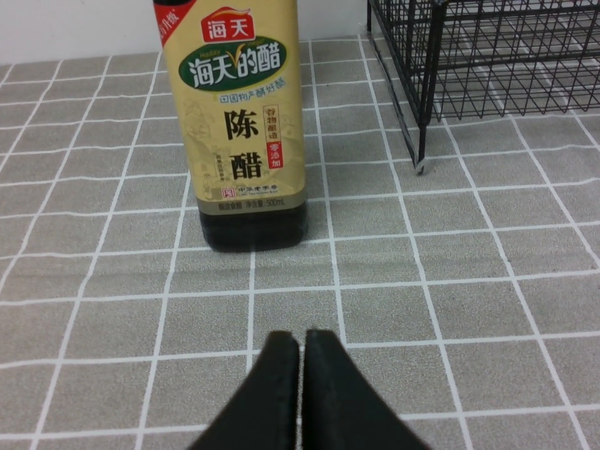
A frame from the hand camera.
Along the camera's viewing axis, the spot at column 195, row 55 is 25.5 cm out.
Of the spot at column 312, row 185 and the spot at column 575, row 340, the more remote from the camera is the spot at column 312, row 185.
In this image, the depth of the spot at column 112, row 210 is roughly 37.3 cm.
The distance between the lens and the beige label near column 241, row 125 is 28.0 cm.
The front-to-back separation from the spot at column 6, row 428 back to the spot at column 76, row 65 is 29.1 cm.
